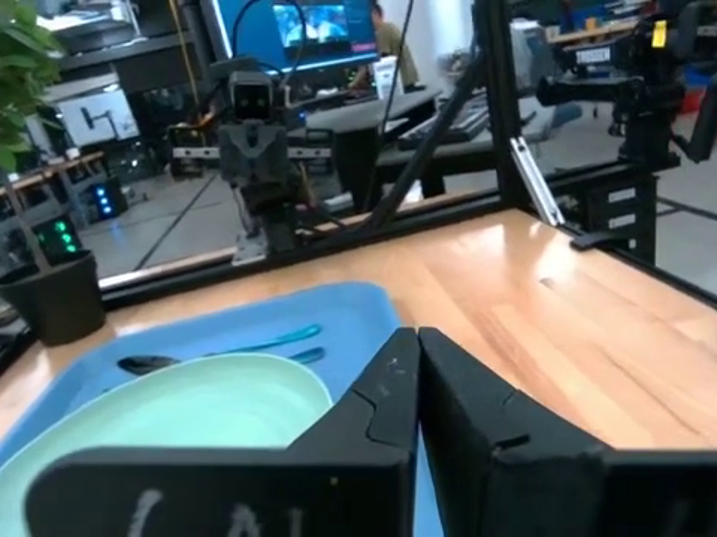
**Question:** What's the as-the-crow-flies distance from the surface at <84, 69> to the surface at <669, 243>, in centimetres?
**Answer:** 525.1 centimetres.

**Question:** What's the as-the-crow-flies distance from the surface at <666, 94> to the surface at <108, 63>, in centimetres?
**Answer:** 544.3 centimetres.

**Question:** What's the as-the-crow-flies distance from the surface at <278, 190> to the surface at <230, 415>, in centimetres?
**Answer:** 37.3 centimetres.

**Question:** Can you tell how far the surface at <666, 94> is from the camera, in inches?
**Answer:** 28.1 inches.

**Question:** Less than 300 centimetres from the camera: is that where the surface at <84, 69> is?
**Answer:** No.

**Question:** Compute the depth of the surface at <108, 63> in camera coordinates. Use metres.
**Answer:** 4.899 metres.

